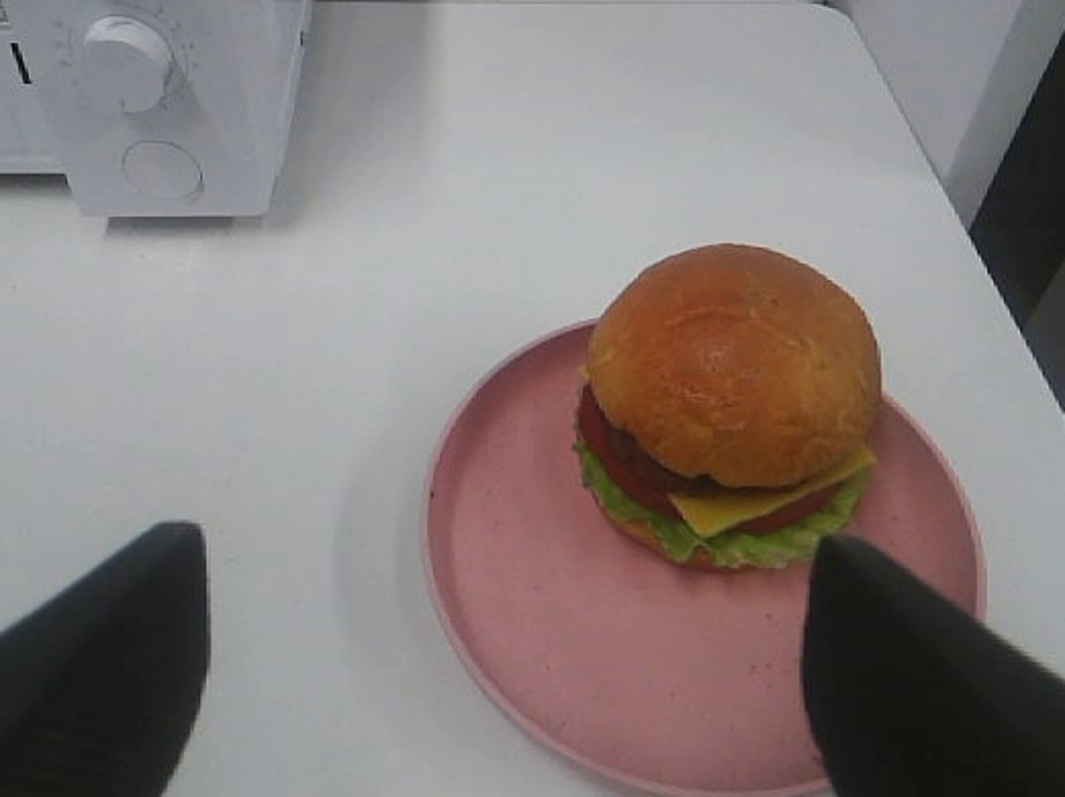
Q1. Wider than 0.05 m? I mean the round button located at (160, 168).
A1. No.

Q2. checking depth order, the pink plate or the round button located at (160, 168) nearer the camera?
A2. The pink plate.

